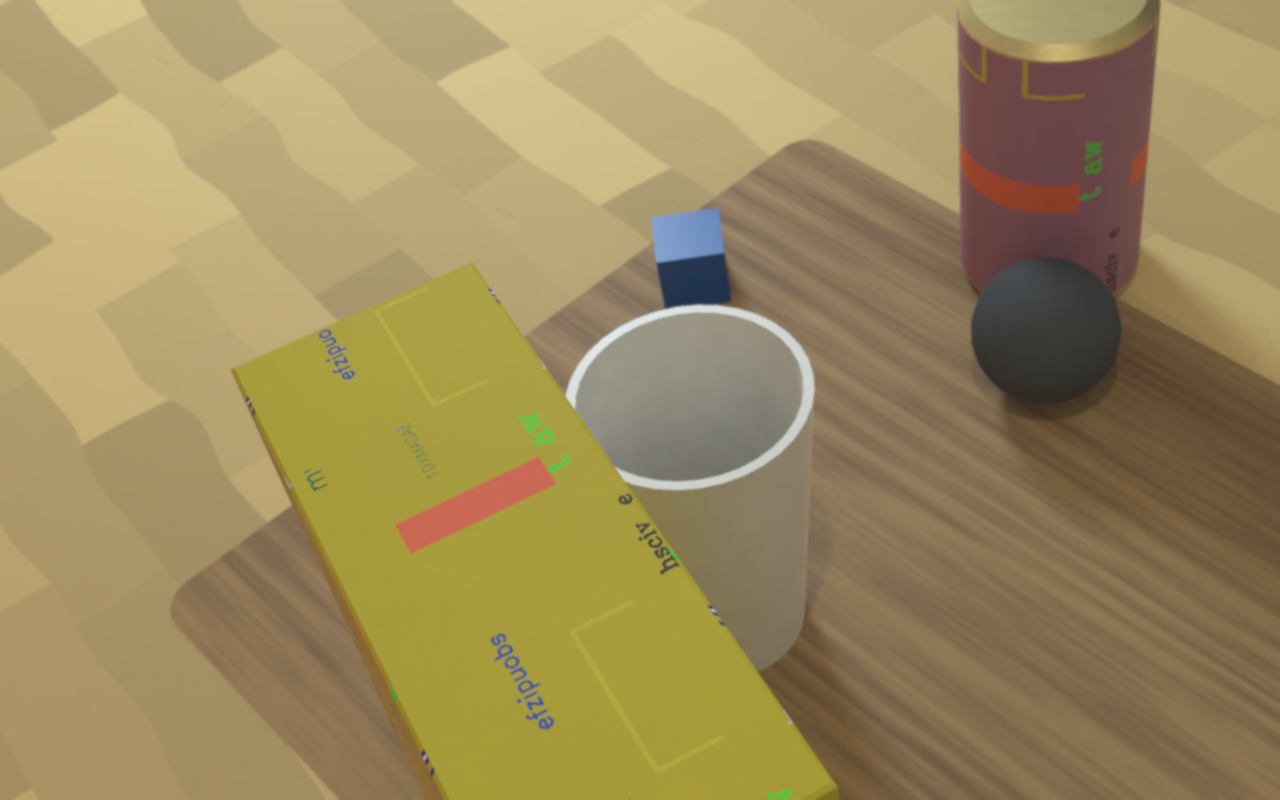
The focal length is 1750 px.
need distance the ball @ <1045, 330> to the cube @ <691, 259>
No need to be exact. Reply in plain English. -> roughly 14 centimetres
Find which of the cube @ <691, 259> and the surface at <219, 132> lies farther from the camera. Reply in plain English. -> I think the surface at <219, 132>.
If I'm looking through this camera, how far away is the surface at <235, 222>? No need to be exact. Reply in plain English. -> The surface at <235, 222> sits about 76 centimetres away.
